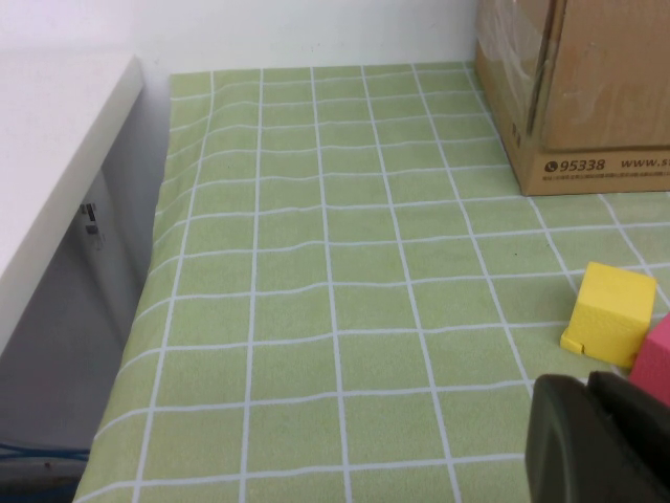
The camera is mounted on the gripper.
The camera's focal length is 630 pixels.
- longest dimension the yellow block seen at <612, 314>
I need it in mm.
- 50 mm
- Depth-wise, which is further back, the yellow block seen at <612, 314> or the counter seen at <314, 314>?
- The counter
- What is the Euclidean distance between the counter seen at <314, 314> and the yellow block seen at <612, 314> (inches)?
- 6.4 in
